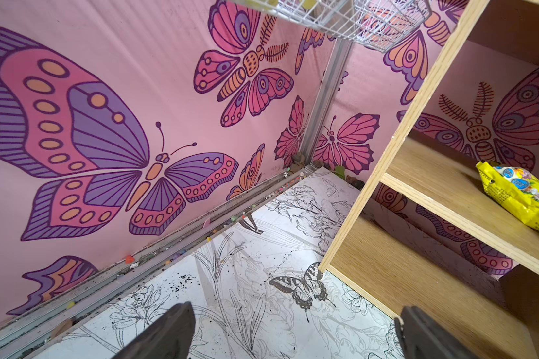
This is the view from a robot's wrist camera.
To place the white plastic basket at (x=376, y=23) at the yellow fertilizer bag at (x=524, y=195), the robot would have to move it horizontally to the right in the image.
the on-screen vertical direction for getting the yellow fertilizer bag at (x=524, y=195) to the white plastic basket at (x=376, y=23) is up
